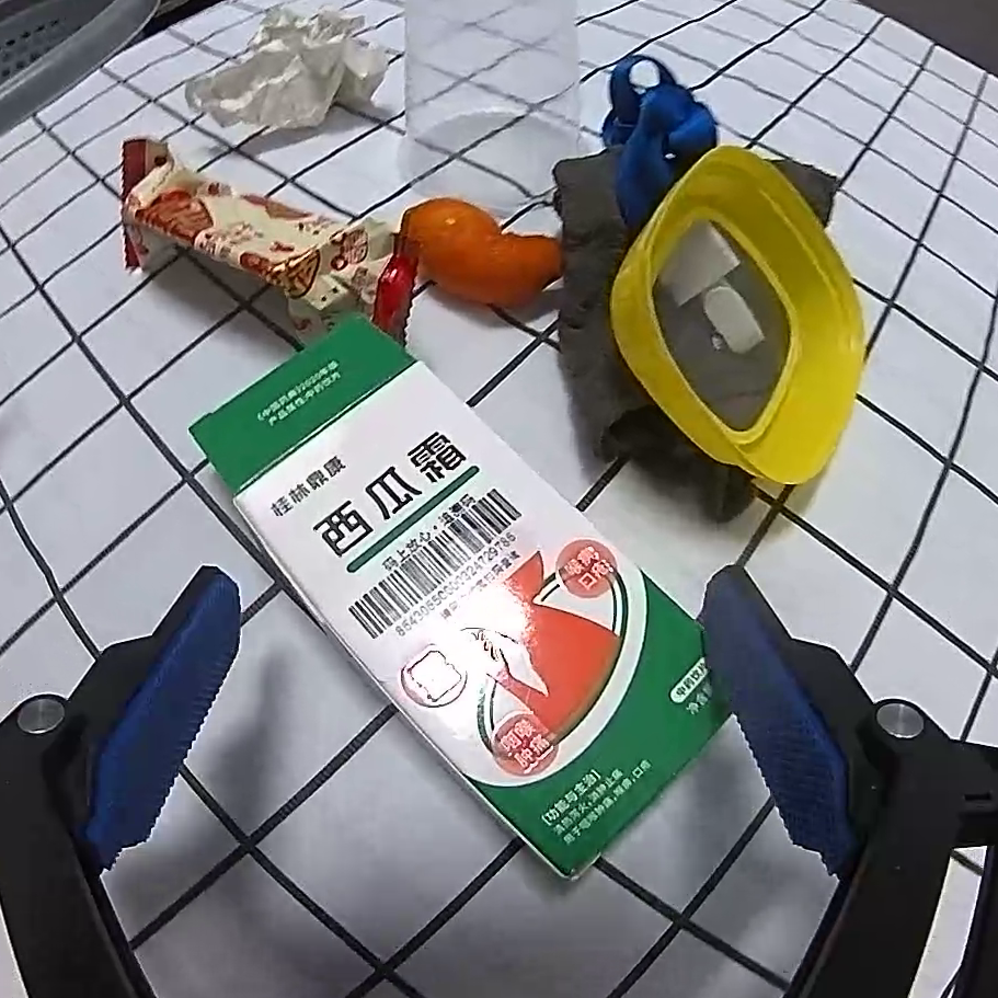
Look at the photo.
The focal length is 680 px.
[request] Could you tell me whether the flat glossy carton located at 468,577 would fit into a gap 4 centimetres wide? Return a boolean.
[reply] false
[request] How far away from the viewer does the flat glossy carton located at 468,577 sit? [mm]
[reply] around 123 millimetres
